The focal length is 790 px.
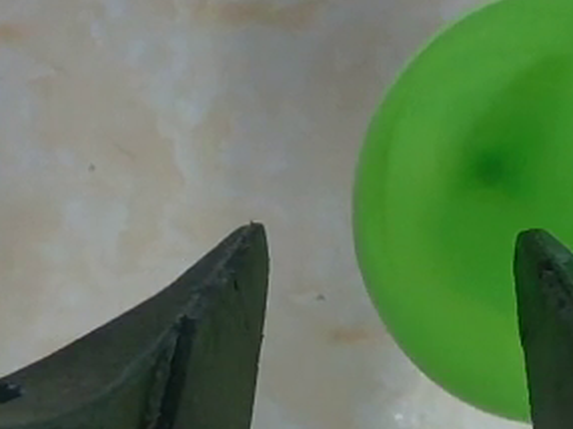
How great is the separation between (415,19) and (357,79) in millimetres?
33

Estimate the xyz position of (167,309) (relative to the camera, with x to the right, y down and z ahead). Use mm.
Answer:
(-15, 12, 108)

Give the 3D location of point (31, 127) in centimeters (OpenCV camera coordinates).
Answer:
(-10.1, -3.5, 32.6)

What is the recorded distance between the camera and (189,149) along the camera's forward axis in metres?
0.318

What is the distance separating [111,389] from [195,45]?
0.809 feet

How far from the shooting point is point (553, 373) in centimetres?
11.2

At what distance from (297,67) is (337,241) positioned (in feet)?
0.233

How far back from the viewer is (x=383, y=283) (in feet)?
0.499

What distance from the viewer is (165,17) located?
0.313 metres

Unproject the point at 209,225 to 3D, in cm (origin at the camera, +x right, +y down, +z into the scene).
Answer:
(-3.0, 0.4, 32.0)

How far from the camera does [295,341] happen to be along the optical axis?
1.055 ft

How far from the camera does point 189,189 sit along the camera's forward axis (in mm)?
320

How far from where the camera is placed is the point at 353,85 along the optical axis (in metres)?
0.306

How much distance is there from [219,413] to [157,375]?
2.8 centimetres

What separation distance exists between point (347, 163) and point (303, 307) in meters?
0.060

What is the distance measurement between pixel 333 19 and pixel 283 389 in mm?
150

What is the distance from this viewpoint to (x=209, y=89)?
0.314 m

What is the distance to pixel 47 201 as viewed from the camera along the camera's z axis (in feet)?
1.078
